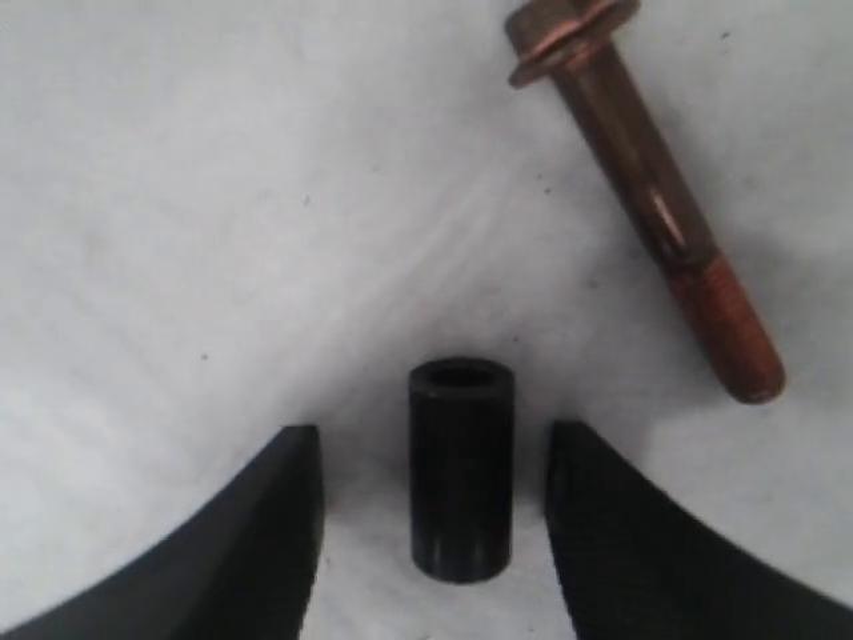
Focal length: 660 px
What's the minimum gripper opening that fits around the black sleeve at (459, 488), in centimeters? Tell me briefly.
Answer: The black sleeve at (459, 488) measures 1.7 cm across.
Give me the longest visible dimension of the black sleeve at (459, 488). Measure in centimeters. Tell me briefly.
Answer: Judging from the image, the black sleeve at (459, 488) is about 3.8 cm long.
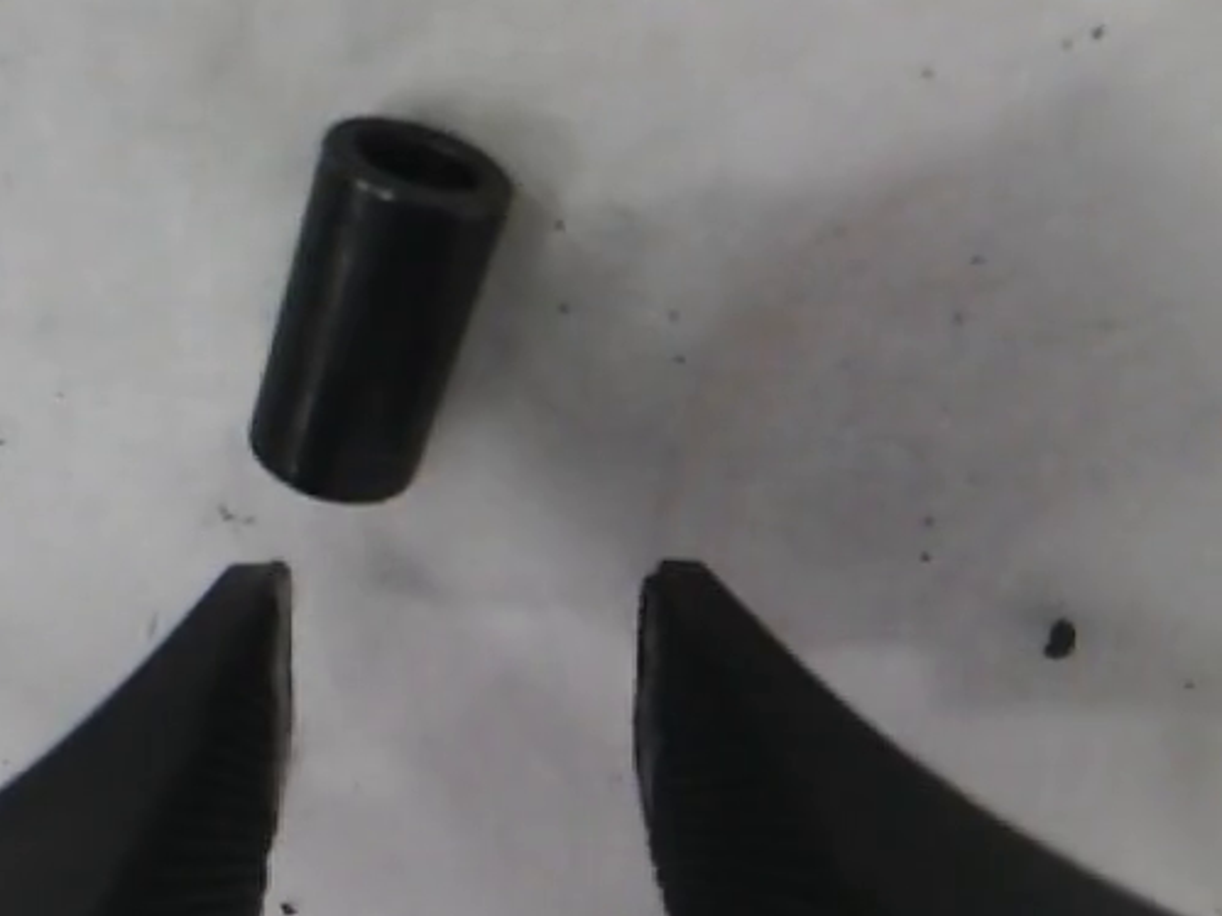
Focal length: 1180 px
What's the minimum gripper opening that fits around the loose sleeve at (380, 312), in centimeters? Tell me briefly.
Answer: The loose sleeve at (380, 312) measures 1.8 cm across.
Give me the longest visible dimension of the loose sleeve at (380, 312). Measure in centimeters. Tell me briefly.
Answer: Judging from the image, the loose sleeve at (380, 312) is about 3.9 cm long.
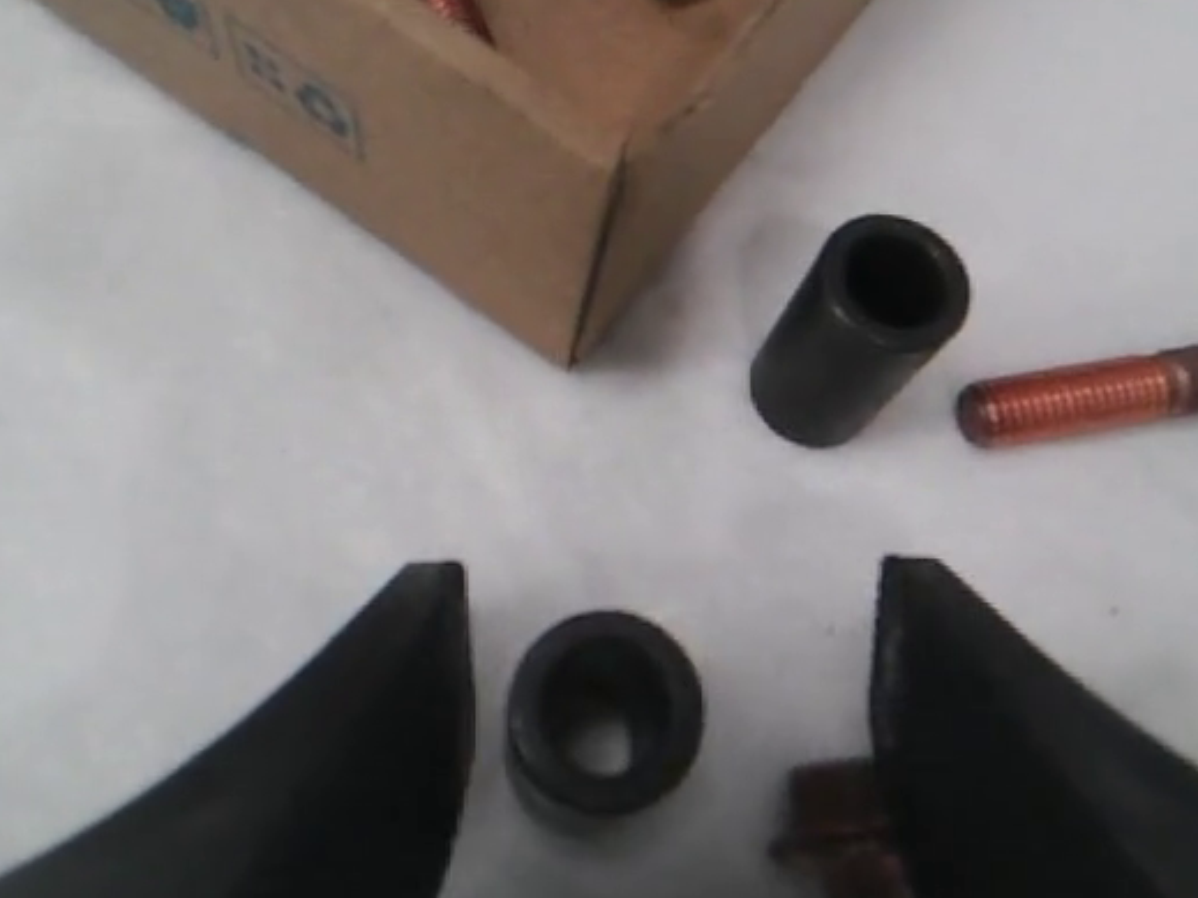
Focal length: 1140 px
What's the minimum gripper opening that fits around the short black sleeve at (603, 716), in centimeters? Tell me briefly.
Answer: The short black sleeve at (603, 716) measures 2.0 cm across.
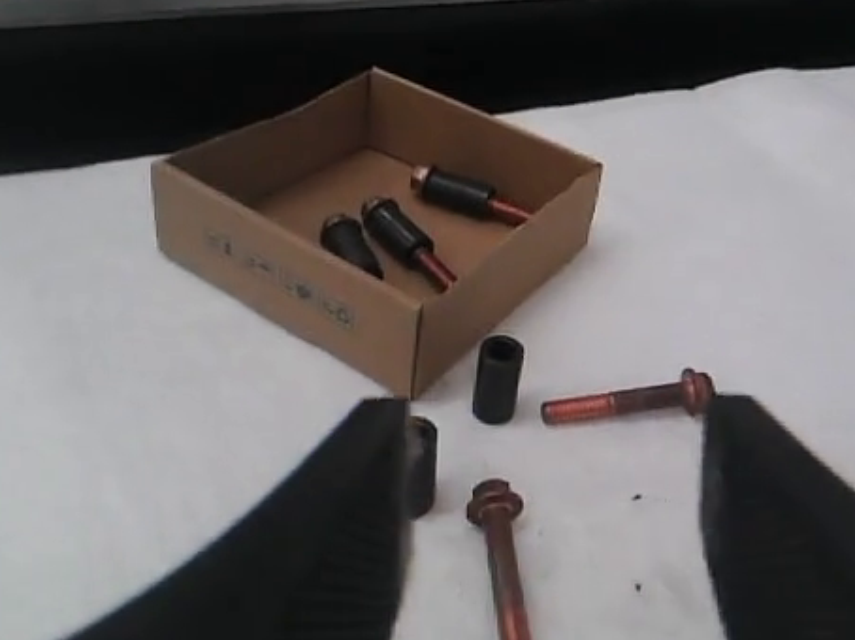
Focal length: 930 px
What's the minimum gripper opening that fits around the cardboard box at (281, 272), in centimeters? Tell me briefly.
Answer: The cardboard box at (281, 272) measures 15.8 cm across.
